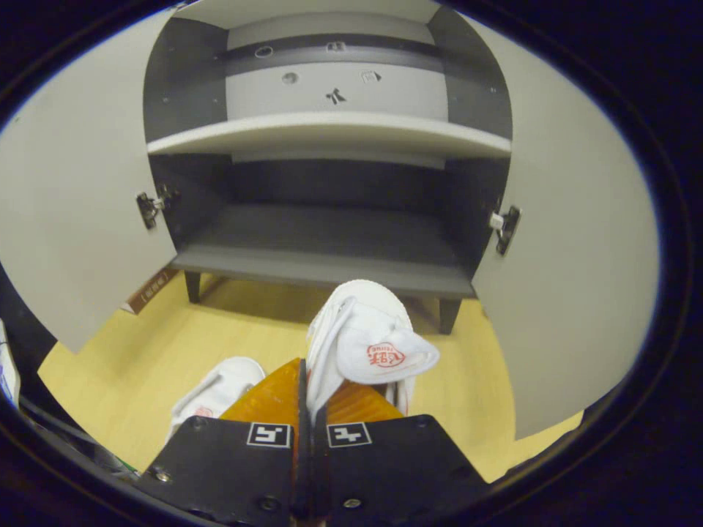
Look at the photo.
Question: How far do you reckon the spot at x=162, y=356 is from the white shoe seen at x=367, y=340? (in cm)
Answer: 33.8 cm

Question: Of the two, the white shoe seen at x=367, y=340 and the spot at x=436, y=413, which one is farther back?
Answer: The spot at x=436, y=413

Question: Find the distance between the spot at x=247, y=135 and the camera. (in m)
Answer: 0.231 m

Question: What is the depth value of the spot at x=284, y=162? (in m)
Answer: 0.472 m

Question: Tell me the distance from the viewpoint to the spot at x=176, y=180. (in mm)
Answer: 275 mm

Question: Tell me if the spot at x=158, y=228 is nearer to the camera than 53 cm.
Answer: Yes

